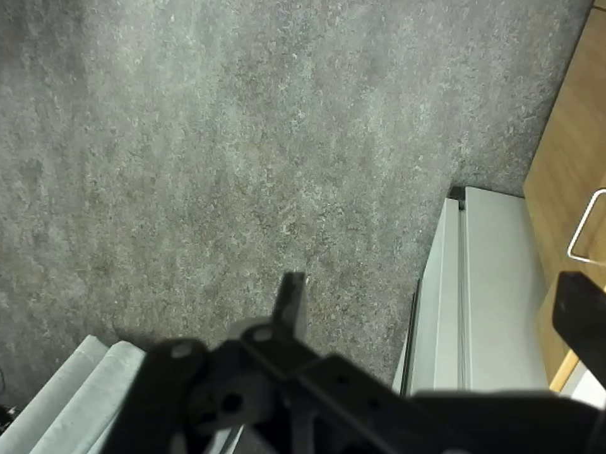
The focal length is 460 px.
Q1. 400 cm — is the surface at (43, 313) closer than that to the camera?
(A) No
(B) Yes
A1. B

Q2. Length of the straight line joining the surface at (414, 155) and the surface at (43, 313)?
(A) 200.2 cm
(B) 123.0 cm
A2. A

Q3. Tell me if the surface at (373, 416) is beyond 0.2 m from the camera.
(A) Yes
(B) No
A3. B

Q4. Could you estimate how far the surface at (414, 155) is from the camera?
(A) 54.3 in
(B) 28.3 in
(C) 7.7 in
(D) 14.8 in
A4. A

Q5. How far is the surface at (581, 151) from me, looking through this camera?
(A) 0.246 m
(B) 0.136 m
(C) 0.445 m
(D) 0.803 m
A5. D

